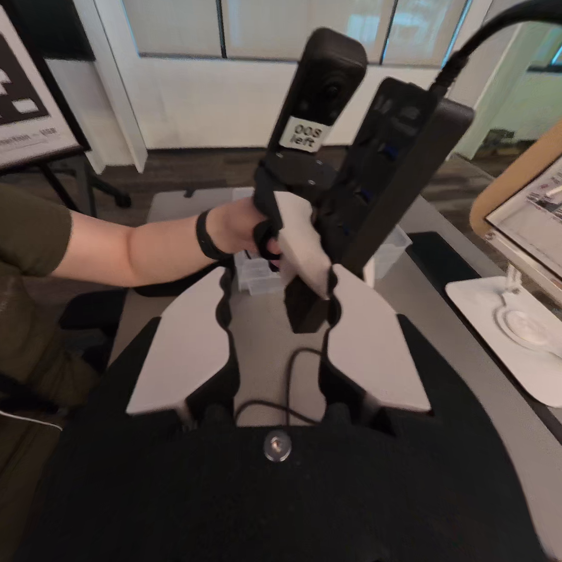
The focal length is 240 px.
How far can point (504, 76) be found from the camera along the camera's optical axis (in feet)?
7.810

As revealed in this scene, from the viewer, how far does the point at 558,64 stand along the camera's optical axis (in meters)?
2.722

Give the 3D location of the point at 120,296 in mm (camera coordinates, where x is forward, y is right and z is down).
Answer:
(541, -369, 35)

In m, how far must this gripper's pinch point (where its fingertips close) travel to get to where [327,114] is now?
0.138

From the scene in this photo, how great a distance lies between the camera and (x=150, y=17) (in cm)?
184.6

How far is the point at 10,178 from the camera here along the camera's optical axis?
6.479ft

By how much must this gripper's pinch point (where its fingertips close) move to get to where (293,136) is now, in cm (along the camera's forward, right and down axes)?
(6.2, 1.2, -12.0)

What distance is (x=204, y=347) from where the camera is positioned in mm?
78

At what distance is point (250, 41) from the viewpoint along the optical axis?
2.065 m

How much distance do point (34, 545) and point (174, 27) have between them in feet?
9.602

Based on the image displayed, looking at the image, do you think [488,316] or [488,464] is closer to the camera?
[488,464]

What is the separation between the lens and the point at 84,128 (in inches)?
79.29

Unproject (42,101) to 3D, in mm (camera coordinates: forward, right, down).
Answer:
(583, -589, -443)

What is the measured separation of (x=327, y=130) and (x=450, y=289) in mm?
415

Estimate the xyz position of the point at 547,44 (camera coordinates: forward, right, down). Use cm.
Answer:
(255.3, 288.9, -255.6)

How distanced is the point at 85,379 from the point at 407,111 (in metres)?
0.493

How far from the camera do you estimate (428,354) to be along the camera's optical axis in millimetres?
75

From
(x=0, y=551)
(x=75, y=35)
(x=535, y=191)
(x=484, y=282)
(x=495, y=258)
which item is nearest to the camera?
(x=0, y=551)

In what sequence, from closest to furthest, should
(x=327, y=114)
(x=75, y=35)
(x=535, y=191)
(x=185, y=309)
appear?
(x=185, y=309), (x=327, y=114), (x=535, y=191), (x=75, y=35)

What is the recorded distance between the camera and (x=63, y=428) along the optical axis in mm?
311

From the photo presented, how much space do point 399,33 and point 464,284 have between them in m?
3.033

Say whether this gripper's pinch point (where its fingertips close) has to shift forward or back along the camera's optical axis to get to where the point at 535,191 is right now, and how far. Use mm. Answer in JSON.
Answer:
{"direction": "forward", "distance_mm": 179}

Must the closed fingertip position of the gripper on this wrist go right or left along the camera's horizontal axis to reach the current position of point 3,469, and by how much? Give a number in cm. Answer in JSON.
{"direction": "left", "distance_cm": 30.0}

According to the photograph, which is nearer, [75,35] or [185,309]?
[185,309]

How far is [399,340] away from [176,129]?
2970 mm

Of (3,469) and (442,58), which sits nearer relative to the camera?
(3,469)

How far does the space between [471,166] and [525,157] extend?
3201 millimetres
